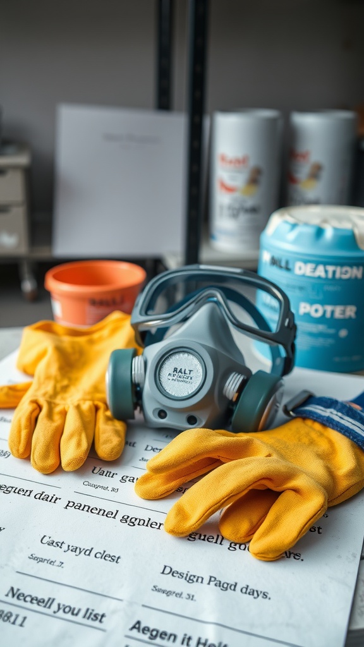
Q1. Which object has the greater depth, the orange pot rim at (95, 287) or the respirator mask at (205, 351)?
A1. The orange pot rim.

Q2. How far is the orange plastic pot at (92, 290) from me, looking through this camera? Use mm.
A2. ~1132 mm.

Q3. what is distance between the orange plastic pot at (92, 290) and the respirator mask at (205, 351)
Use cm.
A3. ~27.5 cm.

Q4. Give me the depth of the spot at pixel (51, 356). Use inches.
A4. ~39.3 in.

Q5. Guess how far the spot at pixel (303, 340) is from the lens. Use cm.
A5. ~107.1 cm.

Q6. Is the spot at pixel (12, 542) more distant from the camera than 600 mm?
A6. Yes.

